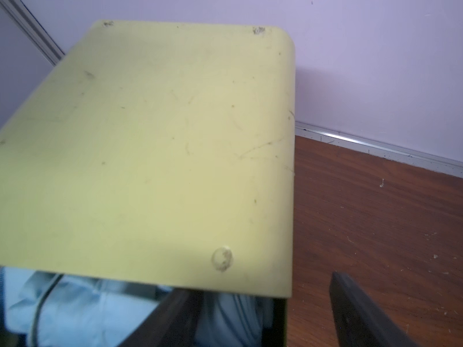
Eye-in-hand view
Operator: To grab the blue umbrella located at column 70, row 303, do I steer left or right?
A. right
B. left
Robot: B
